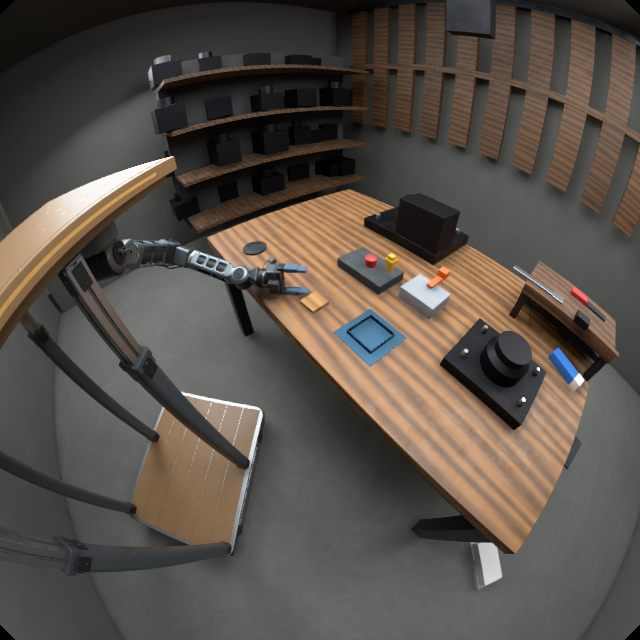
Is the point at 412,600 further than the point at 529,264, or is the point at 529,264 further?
the point at 529,264

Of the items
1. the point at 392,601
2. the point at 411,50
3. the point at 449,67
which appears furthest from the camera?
the point at 411,50

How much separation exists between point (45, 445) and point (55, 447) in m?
0.110

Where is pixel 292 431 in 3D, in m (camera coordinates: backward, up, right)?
(-1.291, -0.577, -0.142)

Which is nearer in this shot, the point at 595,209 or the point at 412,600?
the point at 412,600

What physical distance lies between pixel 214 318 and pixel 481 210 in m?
2.491

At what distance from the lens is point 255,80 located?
1.585 meters

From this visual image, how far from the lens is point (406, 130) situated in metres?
2.050

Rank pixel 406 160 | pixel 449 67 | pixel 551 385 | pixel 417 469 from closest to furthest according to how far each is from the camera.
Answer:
pixel 417 469
pixel 551 385
pixel 449 67
pixel 406 160

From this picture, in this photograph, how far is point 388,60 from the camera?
5.431 ft

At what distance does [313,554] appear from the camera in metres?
0.860

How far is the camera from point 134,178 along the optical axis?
12.75 inches

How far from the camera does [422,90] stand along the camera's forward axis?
172.4 cm

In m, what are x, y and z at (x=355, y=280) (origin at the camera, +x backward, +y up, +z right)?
(-0.970, 0.146, 0.131)

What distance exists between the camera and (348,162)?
2.505 m

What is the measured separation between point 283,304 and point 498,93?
226.3 centimetres

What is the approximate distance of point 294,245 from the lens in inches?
45.12

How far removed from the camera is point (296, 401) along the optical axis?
1.410 meters

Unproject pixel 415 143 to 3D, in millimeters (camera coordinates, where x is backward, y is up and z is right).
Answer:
(-2168, 1789, 968)

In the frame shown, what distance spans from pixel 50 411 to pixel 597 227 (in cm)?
436.6

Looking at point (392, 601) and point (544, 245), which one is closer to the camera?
point (392, 601)

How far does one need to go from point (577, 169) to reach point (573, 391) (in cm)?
179.3

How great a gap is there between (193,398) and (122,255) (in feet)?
3.047
